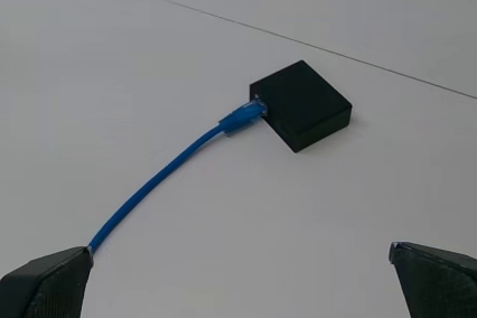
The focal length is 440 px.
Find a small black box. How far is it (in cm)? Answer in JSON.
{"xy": [307, 110], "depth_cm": 27.5}
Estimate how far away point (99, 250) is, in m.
0.258
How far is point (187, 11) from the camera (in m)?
0.371
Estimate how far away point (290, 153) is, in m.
0.278
